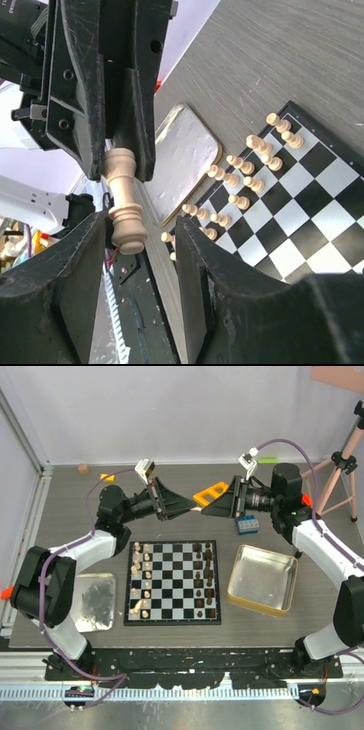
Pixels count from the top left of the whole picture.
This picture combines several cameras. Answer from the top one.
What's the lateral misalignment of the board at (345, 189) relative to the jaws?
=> 0.205 metres right
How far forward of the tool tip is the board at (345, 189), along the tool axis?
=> 0.123 metres
